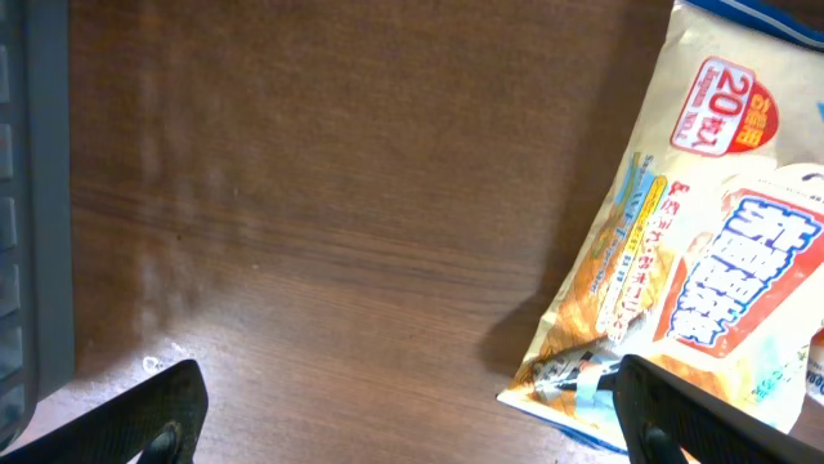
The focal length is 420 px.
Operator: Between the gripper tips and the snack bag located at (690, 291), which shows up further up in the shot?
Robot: The snack bag located at (690, 291).
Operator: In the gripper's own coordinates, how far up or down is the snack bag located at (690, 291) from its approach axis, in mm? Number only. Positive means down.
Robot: 37
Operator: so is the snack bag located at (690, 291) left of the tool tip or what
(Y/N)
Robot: N.
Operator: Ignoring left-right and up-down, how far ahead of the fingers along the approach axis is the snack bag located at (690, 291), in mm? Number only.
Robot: 91
